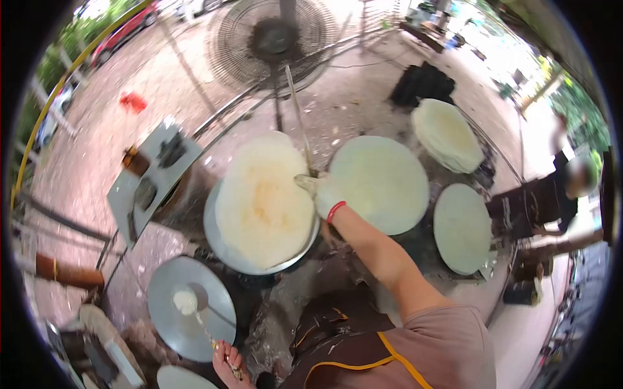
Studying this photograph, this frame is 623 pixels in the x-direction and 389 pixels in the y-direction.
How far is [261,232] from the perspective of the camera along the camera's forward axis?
0.530m

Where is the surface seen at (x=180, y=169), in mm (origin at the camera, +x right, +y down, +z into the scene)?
(-458, -98, 573)

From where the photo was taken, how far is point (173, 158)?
56.7 cm

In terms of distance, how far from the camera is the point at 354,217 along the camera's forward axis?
0.405 m

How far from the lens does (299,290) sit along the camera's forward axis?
126.0 cm

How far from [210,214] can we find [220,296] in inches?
11.18

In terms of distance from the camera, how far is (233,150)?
62.49 inches

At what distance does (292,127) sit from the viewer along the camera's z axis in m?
1.740

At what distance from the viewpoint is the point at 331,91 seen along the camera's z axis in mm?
1979

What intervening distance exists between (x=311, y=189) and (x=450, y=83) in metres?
2.148

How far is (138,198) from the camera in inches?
20.31

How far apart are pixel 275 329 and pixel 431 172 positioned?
1.768m

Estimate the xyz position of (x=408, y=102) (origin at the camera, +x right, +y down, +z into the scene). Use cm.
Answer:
(101.2, -101.5, 177.7)

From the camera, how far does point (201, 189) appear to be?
0.751 m

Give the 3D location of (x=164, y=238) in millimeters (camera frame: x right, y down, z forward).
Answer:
(-1271, 350, 1334)
